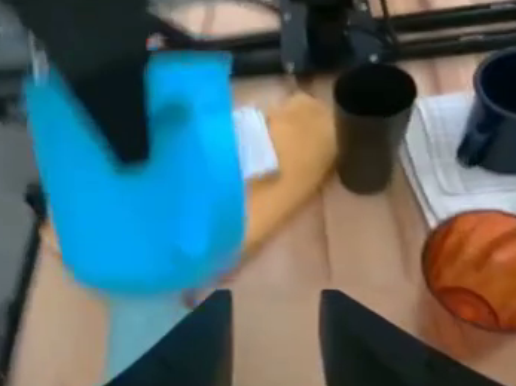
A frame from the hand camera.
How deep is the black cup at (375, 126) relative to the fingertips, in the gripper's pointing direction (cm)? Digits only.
34.0
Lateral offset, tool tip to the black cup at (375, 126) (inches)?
right by 4.5
